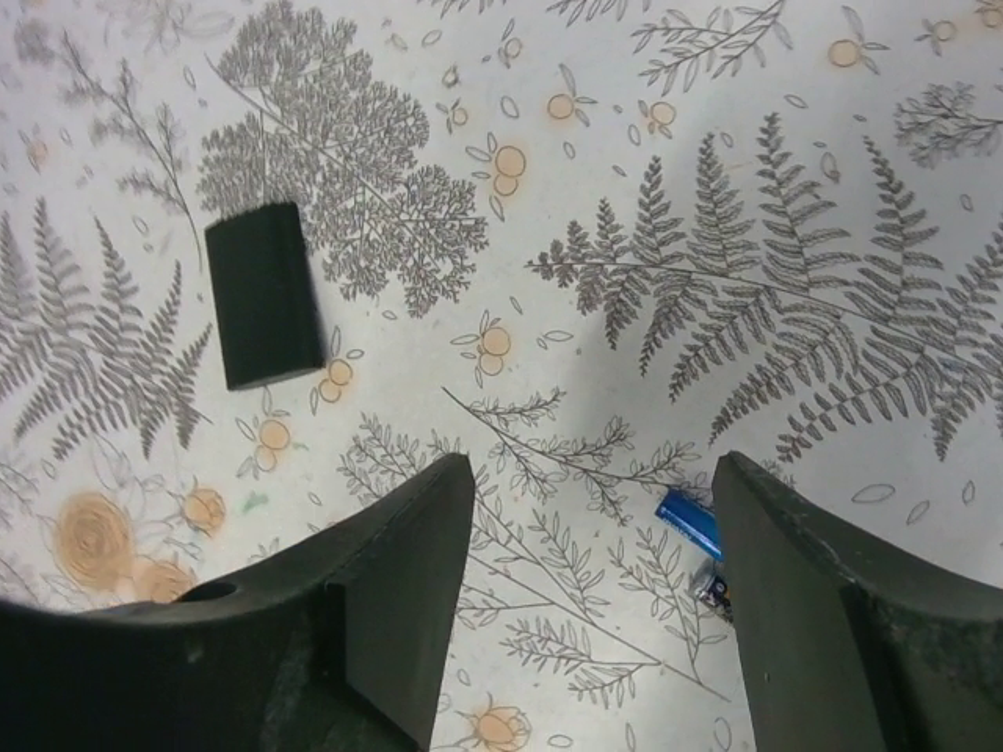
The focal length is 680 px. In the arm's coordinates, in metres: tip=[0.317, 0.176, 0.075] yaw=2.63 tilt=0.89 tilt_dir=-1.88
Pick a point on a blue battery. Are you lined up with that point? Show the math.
Blue battery: pixel (679, 509)
Going straight down, the gripper lands at: (647, 438)
Offset right in the picture ≈ 0.011 m
Offset up in the picture ≈ -0.021 m
Picture right, in the arm's axes = (cos(yaw), sin(yaw)) = (cos(2.63), sin(2.63)) = (-0.872, 0.490)
Picture up, in the arm's axes = (-sin(yaw), cos(yaw)) = (-0.490, -0.872)
Move = offset right × picture right + offset up × picture up = 0.011 × (-0.872, 0.490) + (-0.021) × (-0.490, -0.872) = (0.001, 0.024) m
Goal = tip + move = (0.317, 0.176) + (0.001, 0.024) = (0.318, 0.200) m
Length of the move = √(0.001² + 0.024²) = 0.024 m
Lined up (within 0.02 m)? 0.024 ≥ 0.02, so no
